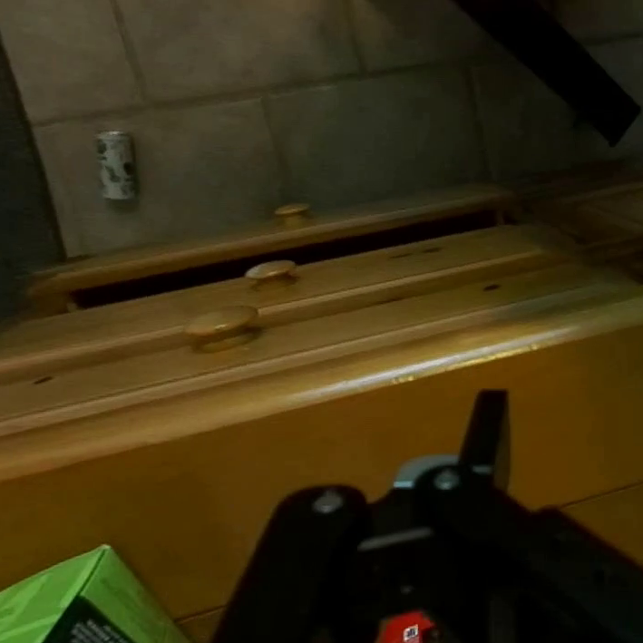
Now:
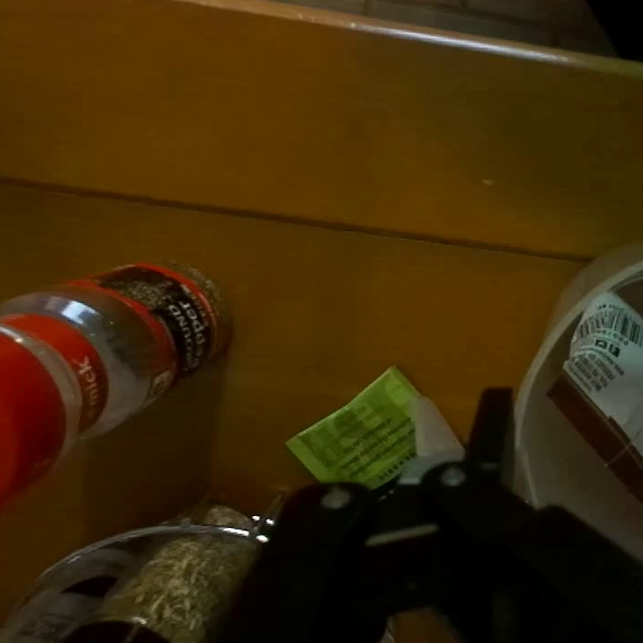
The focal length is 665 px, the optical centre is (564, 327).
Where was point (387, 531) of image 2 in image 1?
on the gripper
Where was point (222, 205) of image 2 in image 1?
hidden
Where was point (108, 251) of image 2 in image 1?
hidden
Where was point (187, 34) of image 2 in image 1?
[391, 411]
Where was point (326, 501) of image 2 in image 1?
on the gripper
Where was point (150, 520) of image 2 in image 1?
out of view
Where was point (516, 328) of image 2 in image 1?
out of view
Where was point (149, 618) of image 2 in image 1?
out of view
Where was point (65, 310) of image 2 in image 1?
out of view
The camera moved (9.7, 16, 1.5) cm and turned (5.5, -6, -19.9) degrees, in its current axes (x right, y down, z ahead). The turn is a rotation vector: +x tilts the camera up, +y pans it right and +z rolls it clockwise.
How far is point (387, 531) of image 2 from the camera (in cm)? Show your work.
Match in image 1: it moves with the camera, so can't triangulate
Depth ≈ 11.1 cm
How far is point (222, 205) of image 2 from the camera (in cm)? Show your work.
Match in image 1: hidden, so can't triangulate
Depth ≈ 28.9 cm
